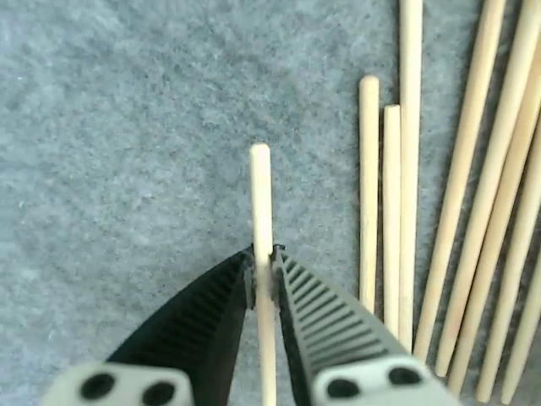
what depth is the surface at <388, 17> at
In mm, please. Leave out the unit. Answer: 107
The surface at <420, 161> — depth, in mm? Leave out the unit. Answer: 127
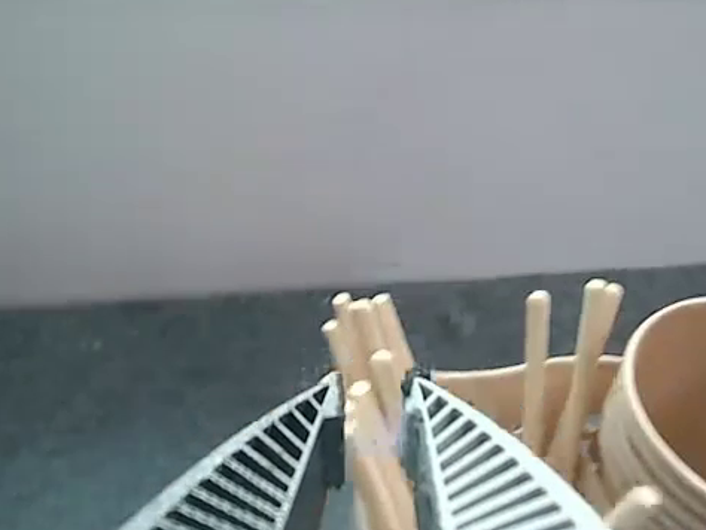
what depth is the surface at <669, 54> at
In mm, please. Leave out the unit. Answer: 384
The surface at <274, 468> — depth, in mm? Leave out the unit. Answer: 102
